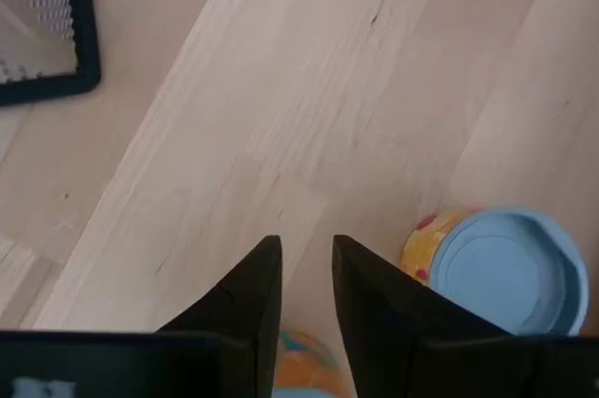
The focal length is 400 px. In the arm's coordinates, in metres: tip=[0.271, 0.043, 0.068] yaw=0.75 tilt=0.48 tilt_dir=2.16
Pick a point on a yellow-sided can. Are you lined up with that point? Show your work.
Yellow-sided can: at (498, 272)
Where the gripper would land: (277, 242)
Error right in the picture ≈ 0.089 m
Error up in the picture ≈ -0.012 m
Picture right, in the arm's axes = (cos(yaw), sin(yaw)) = (cos(0.75), sin(0.75)) = (0.732, 0.682)
Picture up, in the arm's axes = (-sin(yaw), cos(yaw)) = (-0.682, 0.732)
Move = error right · picture right + error up · picture up = 0.089 · (0.732, 0.682) + (-0.012) · (-0.682, 0.732) = (0.073, 0.052) m
Target = tip + move = (0.271, 0.043) + (0.073, 0.052) = (0.344, 0.095) m
Distance to move = √(0.073² + 0.052²) = 0.090 m
Lined up (within 0.02 m)? 0.090 ≥ 0.02, so no
